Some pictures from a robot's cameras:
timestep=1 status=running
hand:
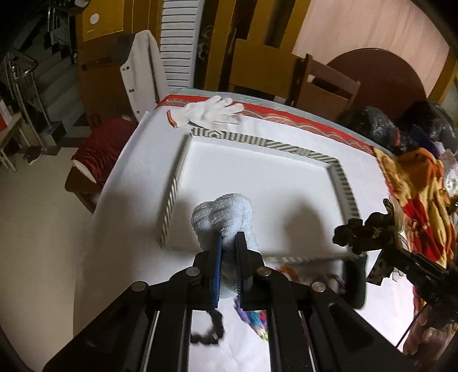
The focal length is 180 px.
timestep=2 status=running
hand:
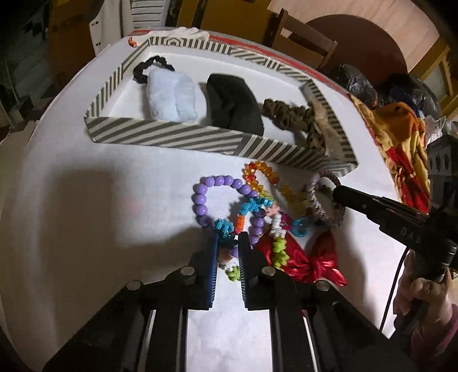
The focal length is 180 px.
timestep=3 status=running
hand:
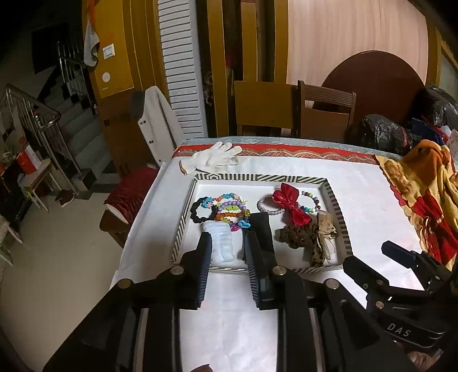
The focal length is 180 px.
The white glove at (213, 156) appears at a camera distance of 52.1 centimetres.
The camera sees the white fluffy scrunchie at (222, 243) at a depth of 29.6 centimetres.
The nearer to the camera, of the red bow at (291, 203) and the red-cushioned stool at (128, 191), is the red bow.
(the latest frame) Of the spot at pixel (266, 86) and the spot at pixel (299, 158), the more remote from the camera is the spot at pixel (266, 86).
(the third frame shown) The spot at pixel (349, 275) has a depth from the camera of 12.3 centimetres.
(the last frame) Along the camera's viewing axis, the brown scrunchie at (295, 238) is 31.0 centimetres out.
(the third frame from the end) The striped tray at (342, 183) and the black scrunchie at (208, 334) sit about 37.5 centimetres from each other.
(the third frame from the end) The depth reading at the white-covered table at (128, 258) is 20.7 centimetres.
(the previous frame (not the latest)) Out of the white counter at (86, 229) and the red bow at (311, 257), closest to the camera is the white counter.
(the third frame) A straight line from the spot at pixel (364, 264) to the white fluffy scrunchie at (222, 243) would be 22.8 centimetres long.
